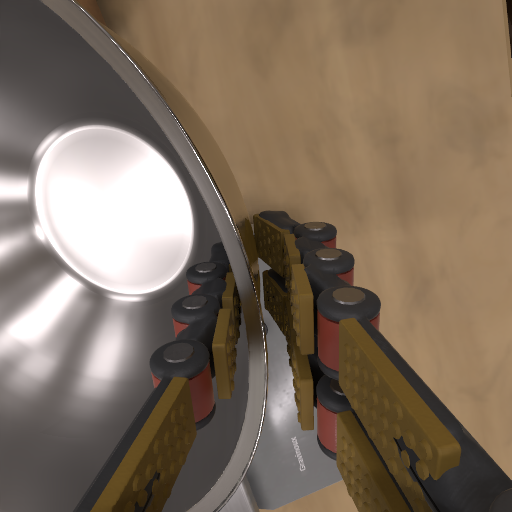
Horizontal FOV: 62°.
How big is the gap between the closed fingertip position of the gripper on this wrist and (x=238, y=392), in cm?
5.5

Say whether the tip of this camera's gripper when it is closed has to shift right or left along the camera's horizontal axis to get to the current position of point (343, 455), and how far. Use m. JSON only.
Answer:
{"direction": "right", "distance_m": 0.019}

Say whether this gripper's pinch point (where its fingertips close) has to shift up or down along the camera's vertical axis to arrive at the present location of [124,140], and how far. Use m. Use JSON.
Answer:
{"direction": "up", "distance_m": 0.074}

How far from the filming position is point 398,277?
409mm

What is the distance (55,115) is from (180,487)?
205 mm

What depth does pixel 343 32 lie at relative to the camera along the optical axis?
0.345 meters

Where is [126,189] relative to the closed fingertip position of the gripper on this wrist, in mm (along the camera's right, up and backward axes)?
(-79, 48, -89)

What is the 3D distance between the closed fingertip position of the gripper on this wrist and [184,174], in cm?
9.8

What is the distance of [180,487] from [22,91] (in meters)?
0.212

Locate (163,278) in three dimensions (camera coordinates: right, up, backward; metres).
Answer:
(-0.060, -0.015, -0.277)

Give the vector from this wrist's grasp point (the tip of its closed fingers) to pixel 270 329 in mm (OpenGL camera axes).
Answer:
(12, -61, -238)

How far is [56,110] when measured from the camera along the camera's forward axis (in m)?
0.240

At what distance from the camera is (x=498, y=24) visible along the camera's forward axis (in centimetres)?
31.4

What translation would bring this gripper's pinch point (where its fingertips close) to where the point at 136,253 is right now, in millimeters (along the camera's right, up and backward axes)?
(-78, 10, -106)

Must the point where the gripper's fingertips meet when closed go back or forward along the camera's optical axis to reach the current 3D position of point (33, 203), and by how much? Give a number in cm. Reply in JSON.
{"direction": "forward", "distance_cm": 11.1}

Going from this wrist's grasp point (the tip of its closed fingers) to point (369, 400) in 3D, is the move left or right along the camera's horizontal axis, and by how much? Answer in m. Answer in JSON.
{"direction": "right", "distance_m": 0.020}

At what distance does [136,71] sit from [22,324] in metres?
0.235

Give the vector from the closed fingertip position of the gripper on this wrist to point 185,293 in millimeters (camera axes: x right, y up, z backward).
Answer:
(-45, -15, -97)

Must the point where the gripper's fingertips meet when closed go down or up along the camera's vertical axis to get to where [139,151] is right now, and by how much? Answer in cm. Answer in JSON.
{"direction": "up", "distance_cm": 6.8}

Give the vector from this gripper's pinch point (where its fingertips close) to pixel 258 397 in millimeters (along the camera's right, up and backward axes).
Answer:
(-1, -36, 34)
